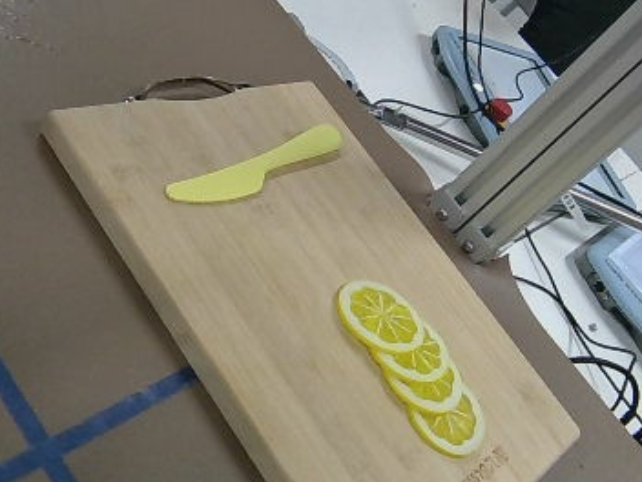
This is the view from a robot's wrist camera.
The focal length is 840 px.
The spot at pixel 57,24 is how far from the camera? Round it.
The camera is 0.56 m from the spot at pixel 57,24.

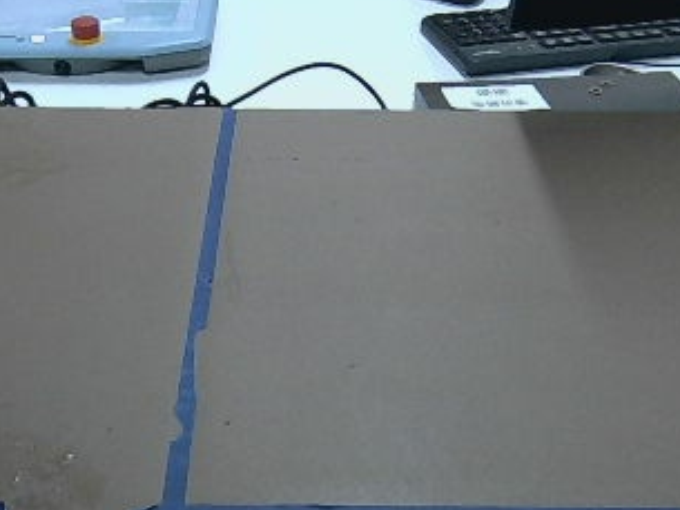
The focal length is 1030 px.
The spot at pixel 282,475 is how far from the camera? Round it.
The camera is 0.45 m from the spot at pixel 282,475.

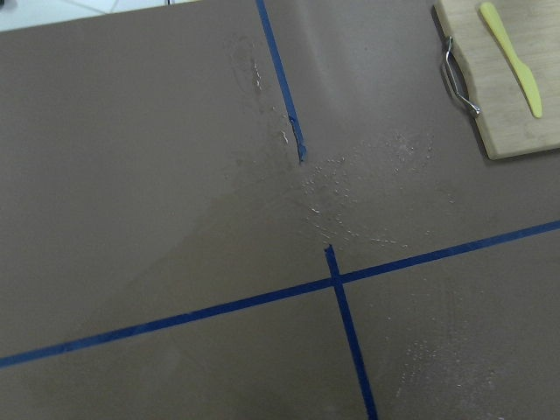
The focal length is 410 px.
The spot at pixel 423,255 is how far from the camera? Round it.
The camera is 0.47 m from the spot at pixel 423,255.

